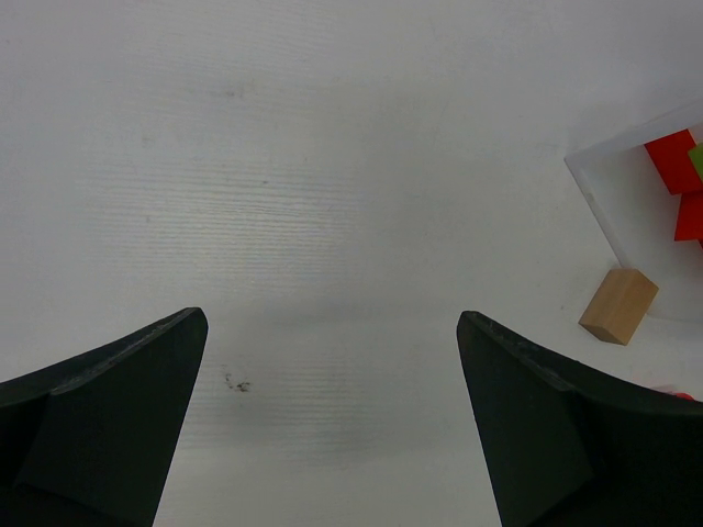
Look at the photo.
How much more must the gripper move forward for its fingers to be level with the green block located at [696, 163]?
0.175 m
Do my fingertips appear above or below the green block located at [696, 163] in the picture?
below
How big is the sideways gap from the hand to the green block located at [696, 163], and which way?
right 0.258 m
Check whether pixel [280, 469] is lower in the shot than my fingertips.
yes
